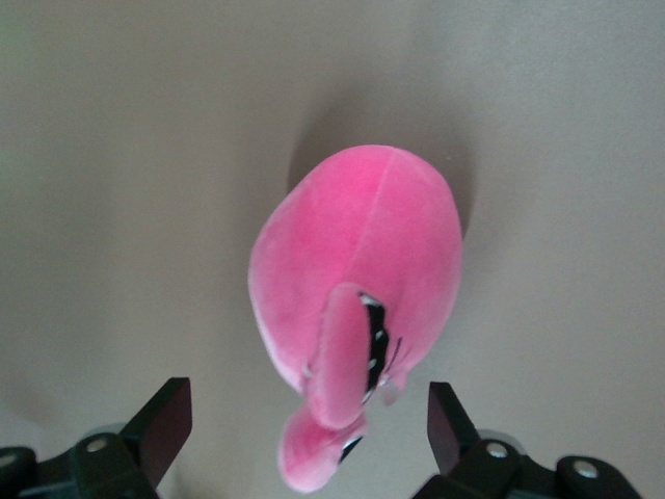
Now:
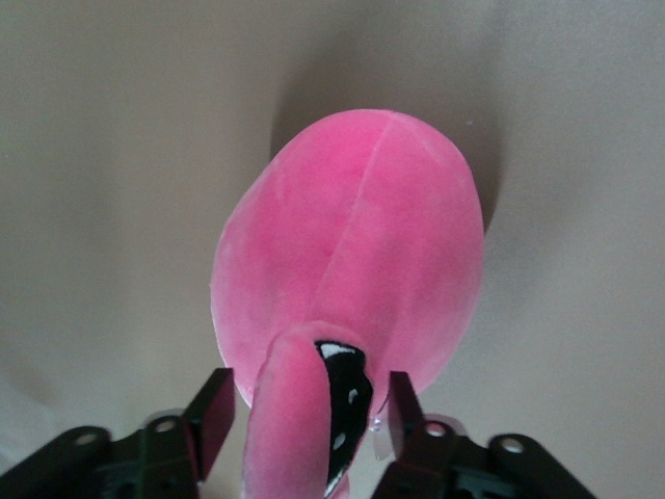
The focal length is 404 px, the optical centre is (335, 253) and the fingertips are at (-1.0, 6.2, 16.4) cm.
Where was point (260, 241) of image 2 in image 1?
[301, 236]
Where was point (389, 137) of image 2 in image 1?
[394, 165]
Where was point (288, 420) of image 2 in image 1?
[346, 335]
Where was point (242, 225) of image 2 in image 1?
[284, 225]
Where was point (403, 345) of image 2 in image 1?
[408, 312]
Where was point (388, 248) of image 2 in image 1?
[396, 242]
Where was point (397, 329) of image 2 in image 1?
[403, 300]
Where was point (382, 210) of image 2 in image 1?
[392, 215]
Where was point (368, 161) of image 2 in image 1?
[380, 181]
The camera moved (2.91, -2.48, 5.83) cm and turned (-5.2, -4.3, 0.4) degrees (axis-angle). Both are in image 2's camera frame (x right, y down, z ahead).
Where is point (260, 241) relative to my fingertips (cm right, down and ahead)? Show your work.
Match in image 1: (301, 236)
Lens distortion: small
Corrected for the turn = (301, 236) rotated by (5.2, 4.3, -0.4) degrees = (331, 199)
Disparity in x = 331 - 260 = 71 px
Pixels from centre = 331 - 335 = -4 px
Depth = (focal length * move right - pixels from centre * move ahead) / disparity = (404 * 2.91 - (-4) * 5.83) / 71 = (1175.64 - (-23.32)) / 71 = 1198.96 / 71 = 16.9 cm
Right of the camera = (x - centre x) * depth / focal length = (260 - 335) * 16.9 / 404 = -3.1 cm
Down from the camera = (y - centre y) * depth / focal length = (241 - 253) * 16.9 / 404 = -0.5 cm
From the fingertips = (right, down, depth) - fingertips = (-3.1, -0.5, 16.9) - (-1.0, 6.2, 16.4) = (-2.1, -6.7, 0.5) cm
Is that point where the fingertips would close? no
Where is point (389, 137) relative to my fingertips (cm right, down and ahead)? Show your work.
Match in image 1: (394, 165)
Lens distortion: small
Corrected for the turn = (394, 165) rotated by (5.2, 4.3, -0.4) degrees = (426, 124)
Disparity in x = 426 - 389 = 37 px
Pixels from centre = 426 - 335 = 91 px
Depth = (focal length * move right - pixels from centre * move ahead) / disparity = (404 * 2.91 - 91 * 5.83) / 37 = (1175.64 - 530.53) / 37 = 645.11 / 37 = 17.4 cm
Right of the camera = (x - centre x) * depth / focal length = (389 - 335) * 17.4 / 404 = 2.3 cm
Down from the camera = (y - centre y) * depth / focal length = (137 - 253) * 17.4 / 404 = -5.0 cm
From the fingertips = (right, down, depth) - fingertips = (2.3, -5.0, 17.4) - (-1.0, 6.2, 16.4) = (3.3, -11.2, 1.0) cm
Is that point where the fingertips would close? no
